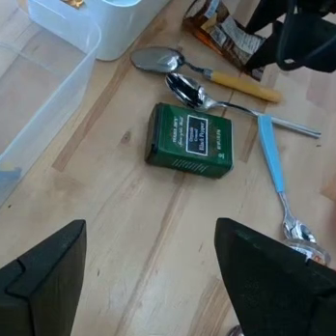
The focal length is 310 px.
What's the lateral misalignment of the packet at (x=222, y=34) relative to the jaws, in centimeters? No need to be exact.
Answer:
11 cm right
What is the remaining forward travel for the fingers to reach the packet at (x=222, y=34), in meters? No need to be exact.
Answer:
0.34 m
